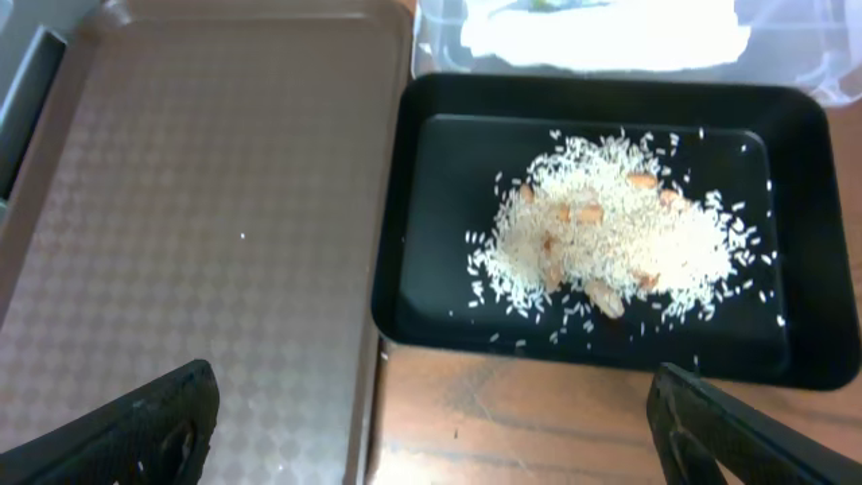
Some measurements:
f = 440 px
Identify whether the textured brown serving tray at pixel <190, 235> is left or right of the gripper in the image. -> left
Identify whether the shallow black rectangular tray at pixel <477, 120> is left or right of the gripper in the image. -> right
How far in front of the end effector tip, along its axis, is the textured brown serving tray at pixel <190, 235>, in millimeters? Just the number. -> 227
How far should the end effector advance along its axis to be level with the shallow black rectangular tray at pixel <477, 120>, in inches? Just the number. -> 10.6
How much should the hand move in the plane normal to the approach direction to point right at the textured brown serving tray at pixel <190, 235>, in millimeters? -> left by 180, then down by 61
